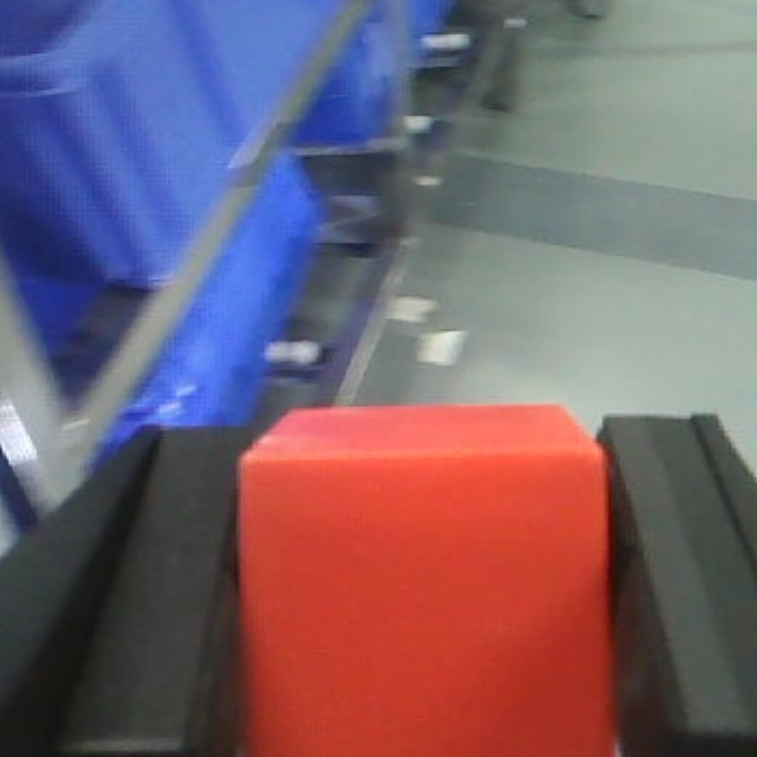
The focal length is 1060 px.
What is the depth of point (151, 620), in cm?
8.5
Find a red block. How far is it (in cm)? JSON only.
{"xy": [424, 545], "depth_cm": 9.7}
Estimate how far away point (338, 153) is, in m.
1.382
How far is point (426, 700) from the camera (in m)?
0.099
